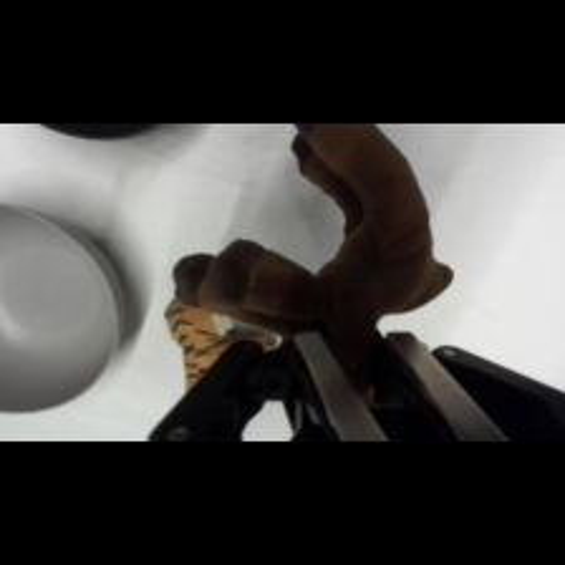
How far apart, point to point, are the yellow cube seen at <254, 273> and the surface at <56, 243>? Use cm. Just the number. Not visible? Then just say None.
None
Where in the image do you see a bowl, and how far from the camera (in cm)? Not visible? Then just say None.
<51, 321>, 29.3 cm
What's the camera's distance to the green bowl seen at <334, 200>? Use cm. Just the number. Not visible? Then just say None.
None
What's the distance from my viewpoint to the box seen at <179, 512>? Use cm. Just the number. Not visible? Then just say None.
None
